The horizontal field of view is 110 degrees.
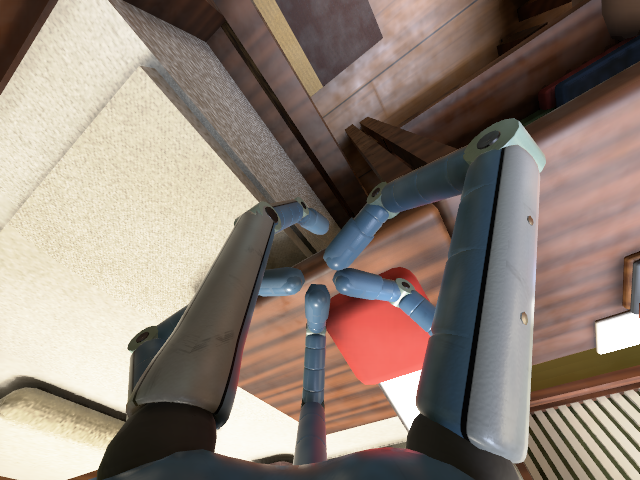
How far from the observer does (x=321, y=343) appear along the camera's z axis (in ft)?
0.479

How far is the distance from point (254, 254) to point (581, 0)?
2.692 ft

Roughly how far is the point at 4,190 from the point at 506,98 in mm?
978

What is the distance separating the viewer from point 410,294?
12.8 cm

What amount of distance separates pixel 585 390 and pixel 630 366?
1.055ft

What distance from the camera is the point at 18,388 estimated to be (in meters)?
0.664

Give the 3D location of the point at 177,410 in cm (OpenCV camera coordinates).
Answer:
(-2.2, 2.6, 3.5)

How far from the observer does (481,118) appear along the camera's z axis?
526mm

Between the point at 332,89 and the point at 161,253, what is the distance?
0.775 m

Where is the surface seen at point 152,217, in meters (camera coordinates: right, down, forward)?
(-0.273, -0.037, 0.369)

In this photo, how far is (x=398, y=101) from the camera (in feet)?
2.745

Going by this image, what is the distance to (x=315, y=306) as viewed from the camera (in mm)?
124

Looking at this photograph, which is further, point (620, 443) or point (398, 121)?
point (620, 443)

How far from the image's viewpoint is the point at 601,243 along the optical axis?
0.280 m

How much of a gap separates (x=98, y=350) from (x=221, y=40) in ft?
2.578

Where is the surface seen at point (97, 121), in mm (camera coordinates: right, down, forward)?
(-290, -155, 295)

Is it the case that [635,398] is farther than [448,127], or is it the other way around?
[635,398]

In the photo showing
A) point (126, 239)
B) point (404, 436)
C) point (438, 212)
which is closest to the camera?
point (438, 212)

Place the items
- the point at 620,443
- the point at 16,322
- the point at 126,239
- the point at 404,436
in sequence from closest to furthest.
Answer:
the point at 126,239 < the point at 16,322 < the point at 404,436 < the point at 620,443

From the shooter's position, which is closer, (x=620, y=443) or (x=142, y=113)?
(x=142, y=113)

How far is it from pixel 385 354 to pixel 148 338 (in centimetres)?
13.8

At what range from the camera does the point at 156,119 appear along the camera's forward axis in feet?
0.965

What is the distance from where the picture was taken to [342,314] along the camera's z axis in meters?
0.157
